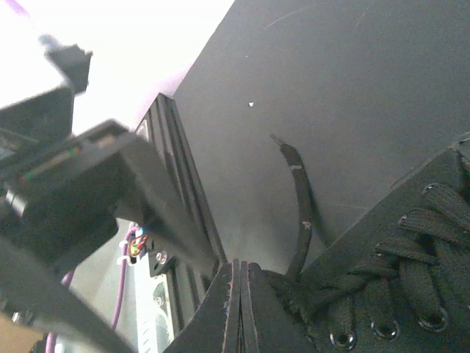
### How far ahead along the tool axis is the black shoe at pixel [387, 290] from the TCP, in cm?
0.8 centimeters

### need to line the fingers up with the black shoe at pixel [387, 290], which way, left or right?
Right

